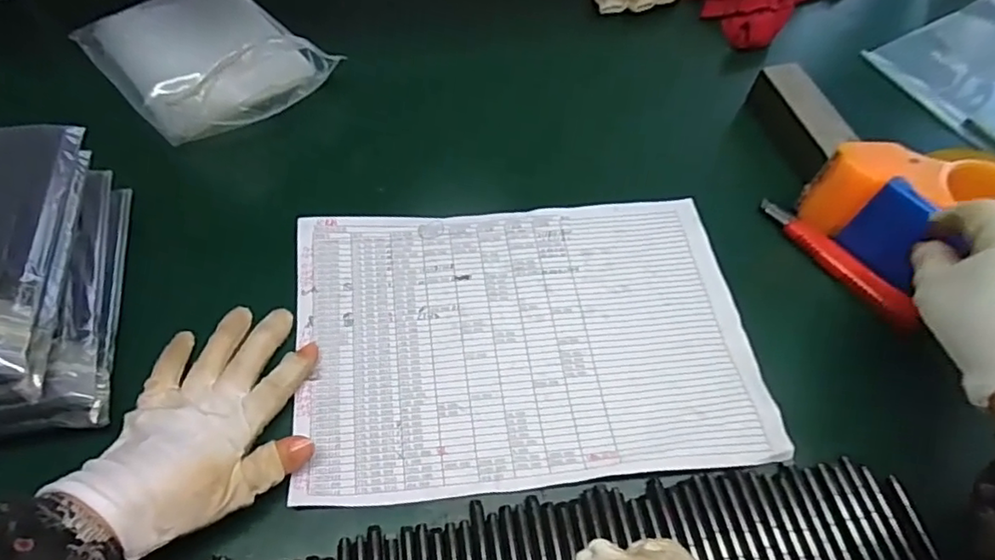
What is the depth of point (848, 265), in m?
0.379
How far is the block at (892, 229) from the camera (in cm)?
36.6
